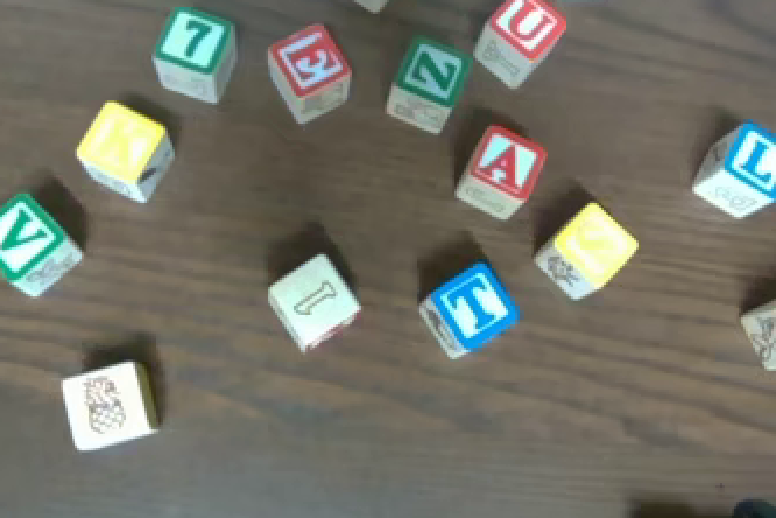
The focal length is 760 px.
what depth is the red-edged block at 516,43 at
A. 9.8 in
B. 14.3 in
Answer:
B
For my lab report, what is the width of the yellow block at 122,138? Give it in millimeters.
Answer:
29 mm.
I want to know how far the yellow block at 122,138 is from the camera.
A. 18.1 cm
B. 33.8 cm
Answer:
B
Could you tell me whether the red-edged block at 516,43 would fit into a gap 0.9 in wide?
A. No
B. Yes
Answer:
A
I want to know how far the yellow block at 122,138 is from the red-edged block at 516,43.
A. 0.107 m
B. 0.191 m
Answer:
B
